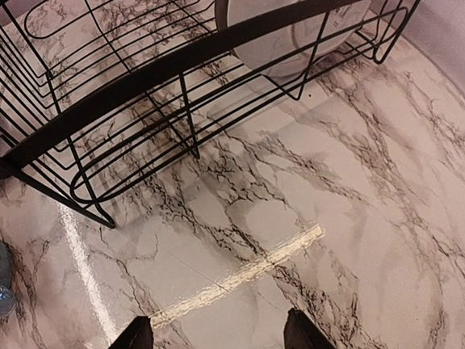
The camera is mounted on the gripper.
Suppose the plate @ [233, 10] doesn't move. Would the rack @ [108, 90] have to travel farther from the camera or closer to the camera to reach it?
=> Farther
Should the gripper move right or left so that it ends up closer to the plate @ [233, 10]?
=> Right
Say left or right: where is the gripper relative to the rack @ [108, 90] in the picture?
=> Right
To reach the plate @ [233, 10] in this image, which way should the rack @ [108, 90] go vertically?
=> Up
